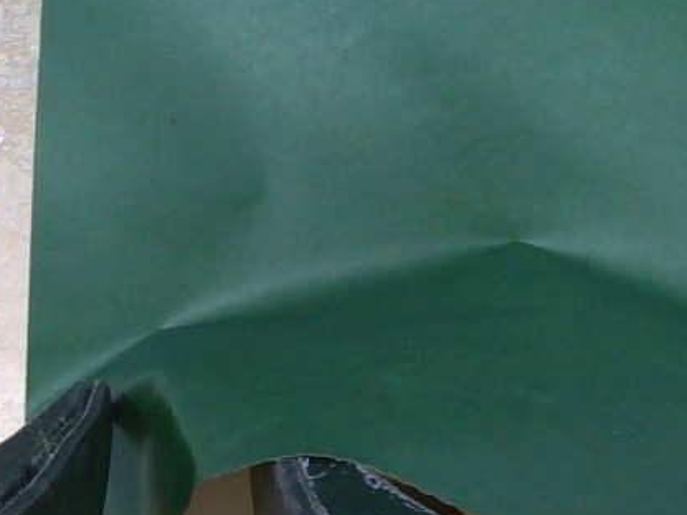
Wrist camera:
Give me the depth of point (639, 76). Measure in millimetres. 266 mm
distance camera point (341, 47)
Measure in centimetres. 26.2 cm
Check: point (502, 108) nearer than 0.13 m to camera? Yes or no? no
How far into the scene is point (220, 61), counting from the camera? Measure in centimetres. 25.6 cm
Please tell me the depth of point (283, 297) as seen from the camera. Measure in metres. 0.225 m
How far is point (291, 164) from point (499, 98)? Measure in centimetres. 7.6 cm
